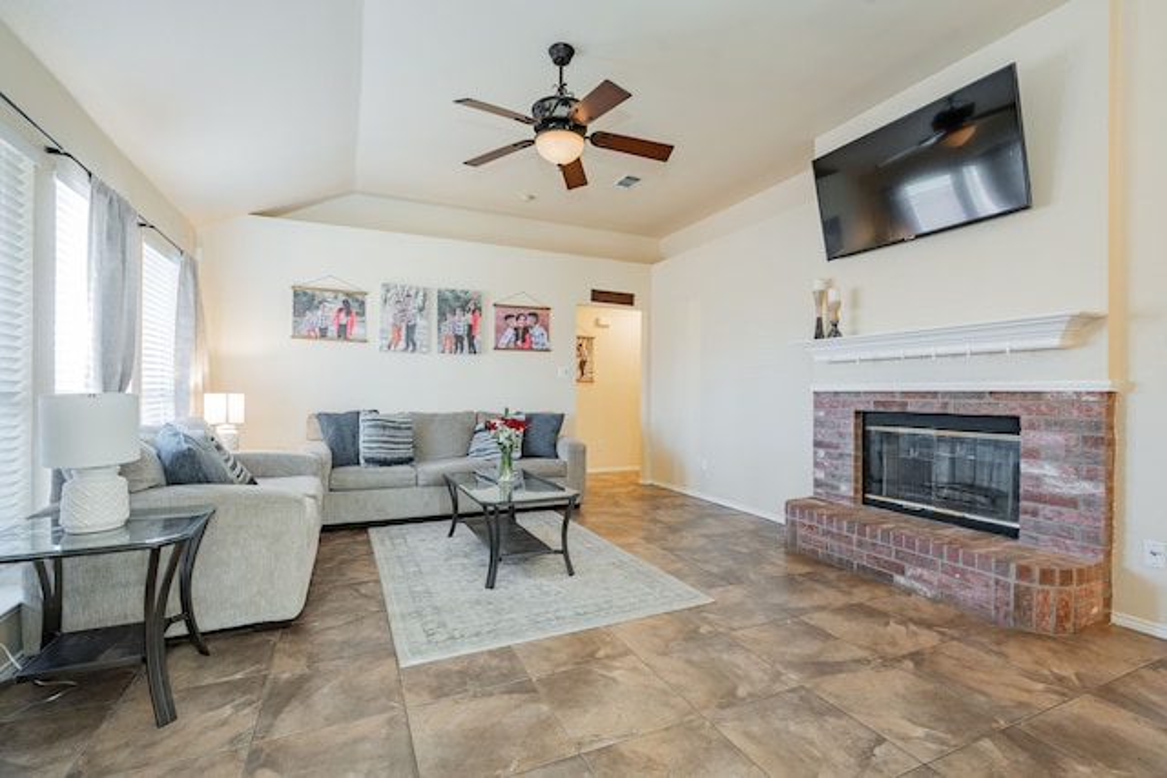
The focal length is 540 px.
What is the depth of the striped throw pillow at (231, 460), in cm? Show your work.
Edges: (210, 435), (254, 485)
Real size ~ 36.9 cm
Size in pixels = sqrt((254 - 210)**2 + (485 - 435)**2) = 67 px
Distance from the camera = focal length * real size / size in pixels = 540 * 36.9 / 67 = 297.4 cm
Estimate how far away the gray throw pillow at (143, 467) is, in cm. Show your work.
Edges: (141, 441), (160, 487)
Real size ~ 21.9 cm
Size in pixels = sqrt((160 - 141)**2 + (487 - 441)**2) = 50 px
Distance from the camera = focal length * real size / size in pixels = 540 * 21.9 / 50 = 236.5 cm
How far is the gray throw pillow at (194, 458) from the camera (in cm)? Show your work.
Edges: (156, 454), (227, 454)
Real size ~ 33.4 cm
Size in pixels = 227 - 156 = 71 px
Distance from the camera = focal length * real size / size in pixels = 540 * 33.4 / 71 = 254.0 cm
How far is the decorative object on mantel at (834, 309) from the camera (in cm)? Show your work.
Edges: (834, 287), (834, 337)
Real size ~ 36.2 cm
Size in pixels = 337 - 287 = 50 px
Distance from the camera = focal length * real size / size in pixels = 540 * 36.2 / 50 = 391.0 cm
